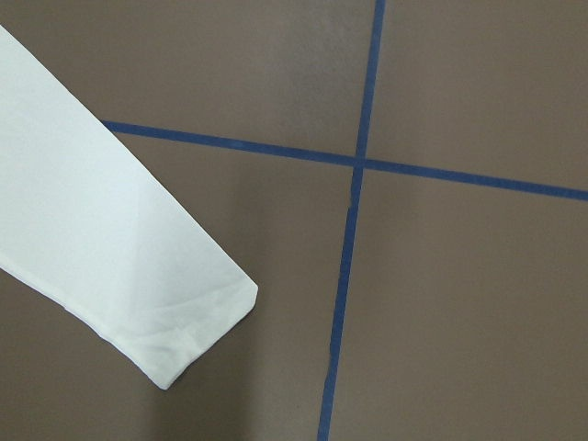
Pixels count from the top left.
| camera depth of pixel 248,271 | 39.9 centimeters |
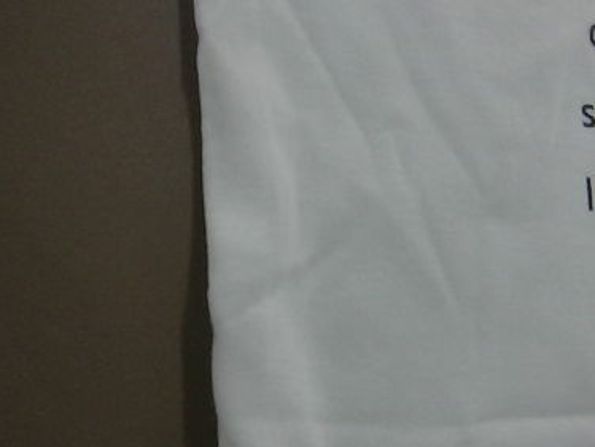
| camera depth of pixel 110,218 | 15.6 centimeters |
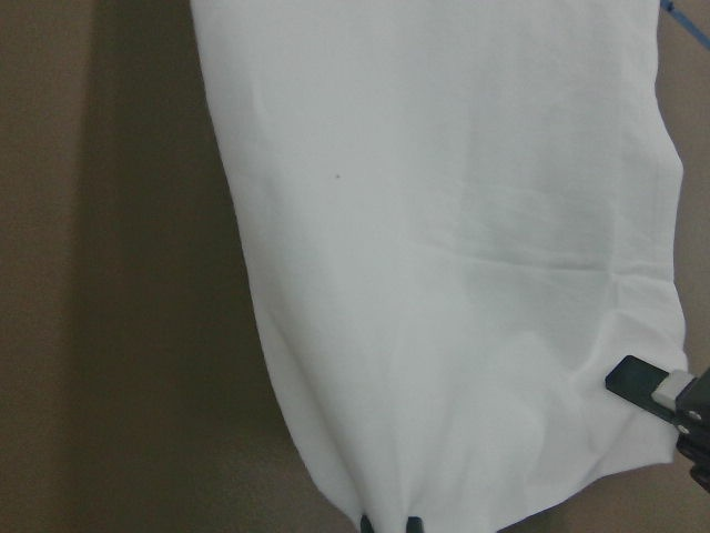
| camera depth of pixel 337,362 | 15.0 centimeters |
